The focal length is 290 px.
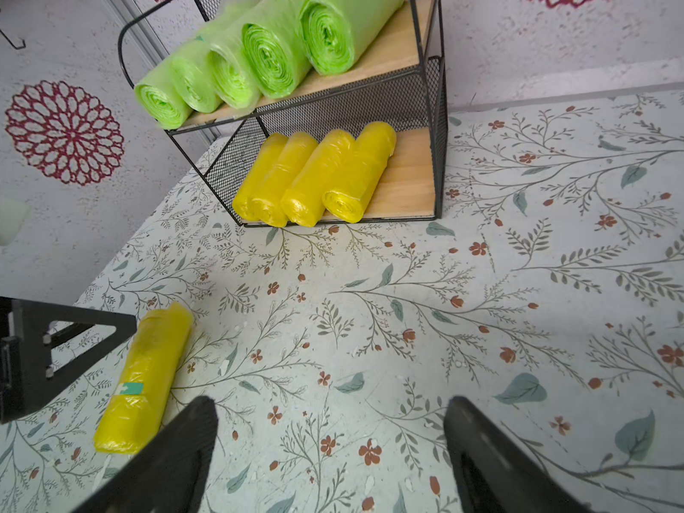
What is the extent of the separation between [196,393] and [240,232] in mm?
222

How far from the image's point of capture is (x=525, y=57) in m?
0.404

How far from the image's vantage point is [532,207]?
305 millimetres

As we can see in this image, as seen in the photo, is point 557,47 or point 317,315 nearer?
point 317,315

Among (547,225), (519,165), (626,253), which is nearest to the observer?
(626,253)

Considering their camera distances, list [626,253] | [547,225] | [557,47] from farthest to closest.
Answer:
[557,47] > [547,225] > [626,253]

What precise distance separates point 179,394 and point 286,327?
138 mm

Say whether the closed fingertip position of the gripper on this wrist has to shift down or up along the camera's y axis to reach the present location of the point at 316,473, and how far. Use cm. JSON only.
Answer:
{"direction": "down", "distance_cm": 11.3}

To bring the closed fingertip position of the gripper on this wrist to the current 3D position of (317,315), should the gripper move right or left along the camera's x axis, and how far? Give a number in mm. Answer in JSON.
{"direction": "left", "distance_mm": 24}

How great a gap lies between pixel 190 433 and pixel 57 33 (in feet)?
2.406

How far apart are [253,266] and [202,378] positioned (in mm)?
140

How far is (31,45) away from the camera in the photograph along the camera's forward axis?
45.2cm

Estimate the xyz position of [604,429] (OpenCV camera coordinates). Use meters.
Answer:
(0.170, 0.105, 0.196)

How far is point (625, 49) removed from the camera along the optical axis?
0.362 metres

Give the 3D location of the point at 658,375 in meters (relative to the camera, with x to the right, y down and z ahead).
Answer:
(0.211, 0.074, 0.203)

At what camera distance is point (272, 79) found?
253 millimetres

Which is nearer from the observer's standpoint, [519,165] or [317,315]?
[317,315]

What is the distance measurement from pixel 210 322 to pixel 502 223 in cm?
35.6

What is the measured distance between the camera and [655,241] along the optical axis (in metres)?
0.250

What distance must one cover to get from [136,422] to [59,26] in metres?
0.645

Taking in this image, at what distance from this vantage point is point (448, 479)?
0.673 feet

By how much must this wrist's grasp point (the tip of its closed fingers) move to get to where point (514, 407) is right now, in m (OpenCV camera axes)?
(0.129, 0.053, 0.121)

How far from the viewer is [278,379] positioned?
28.7cm

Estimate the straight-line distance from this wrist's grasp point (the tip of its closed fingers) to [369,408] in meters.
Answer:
0.167

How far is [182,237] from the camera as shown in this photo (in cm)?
49.2

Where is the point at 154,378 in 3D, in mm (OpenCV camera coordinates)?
(-194, 117, 289)

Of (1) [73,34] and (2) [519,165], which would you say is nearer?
(2) [519,165]
